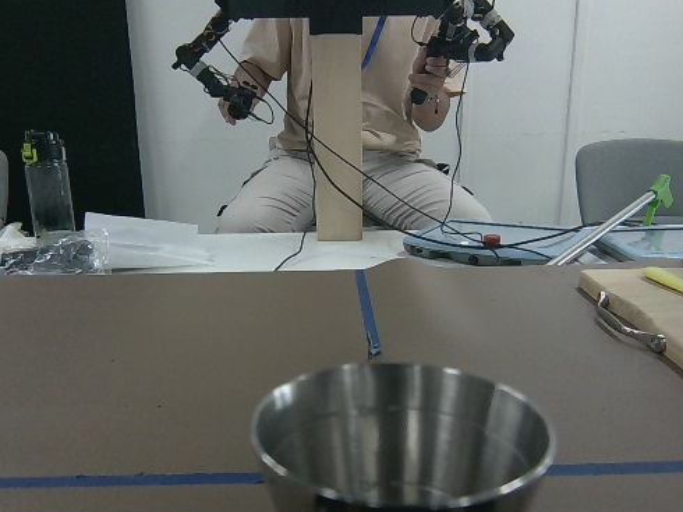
Tell me the distance from the viewpoint to the point at (326,25). (Unit: metres) Digits only. 1.24
Which of the two, the point at (208,31) or the point at (82,11), is further from the camera? point at (82,11)
Depth to the point at (246,382), please. (Unit: metres) Digits only. 0.44
What depth does the camera see the point at (566,85) at in metres? Digits only. 2.59
The point at (128,126) nearer to the lens than the point at (357,35)? Return a boolean. false
Can you measure the point at (208,31) to the point at (82,11) in metres? Digits only. 1.23
How far from the point at (566,85) is the point at (326,25) in metres? Digits only. 1.65
